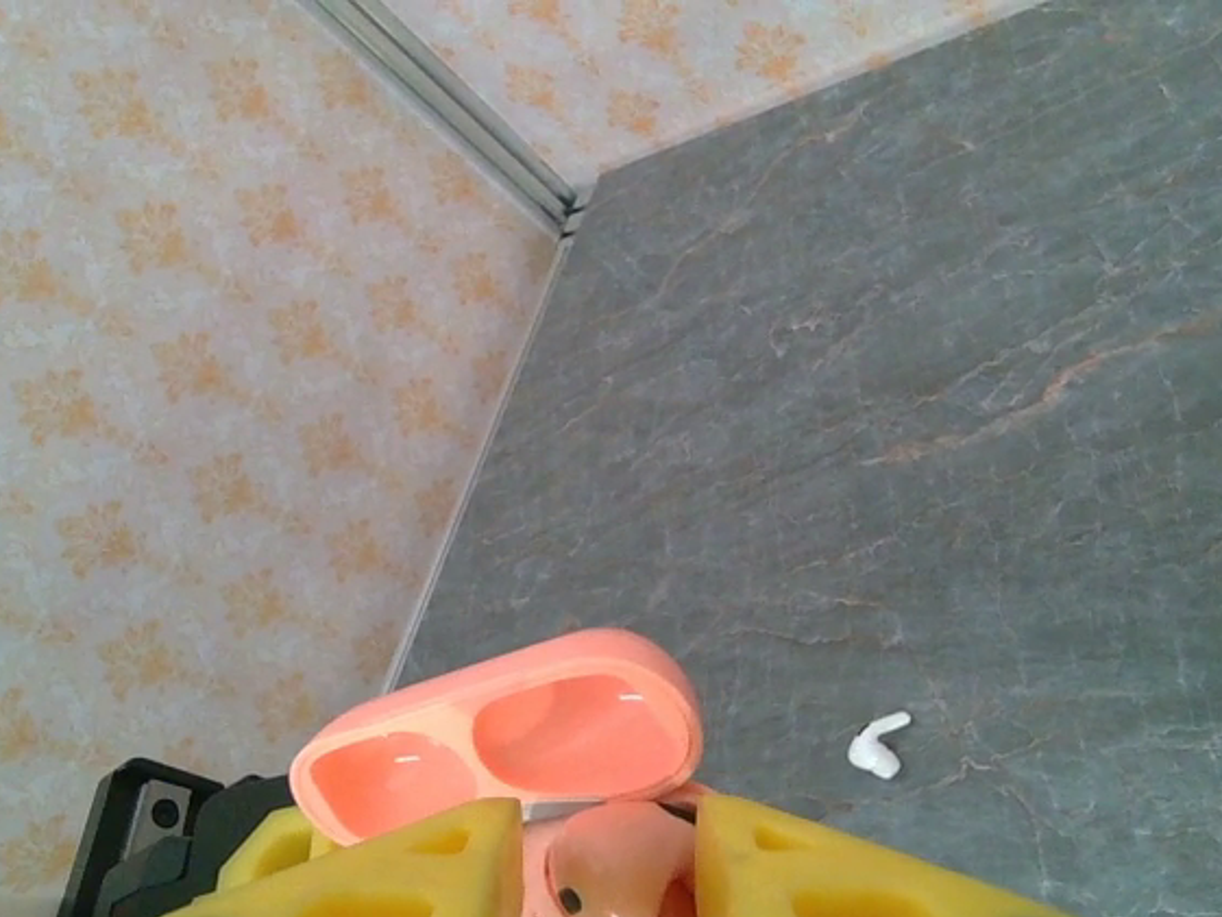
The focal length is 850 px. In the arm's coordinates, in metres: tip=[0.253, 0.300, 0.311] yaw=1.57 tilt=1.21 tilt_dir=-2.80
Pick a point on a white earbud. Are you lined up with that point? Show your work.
White earbud: at (878, 746)
Where the gripper would land if it went straight down: (638, 844)
Gap right in the image ≈ -0.089 m (as if seen from straight overhead; perspective puts the point's pixel right of the landing spot)
Gap up in the image ≈ 0.112 m
Image right, in the arm's axes = (cos(yaw), sin(yaw)) = (cos(1.57), sin(1.57)) = (0.001, 1.000)
Image up, in the arm's axes = (-sin(yaw), cos(yaw)) = (-1.000, 0.001)
Move = gap right · image right + gap up · image up = -0.089 · (0.001, 1.000) + 0.112 · (-1.000, 0.001) = (-0.112, -0.089) m
New position = tip + move = (0.253, 0.300) + (-0.112, -0.089) = (0.141, 0.211) m
Length of the move = √((-0.112)² + (-0.089)²) = 0.143 m
Lined up (within 0.02 m)? 0.143 ≥ 0.02, so no
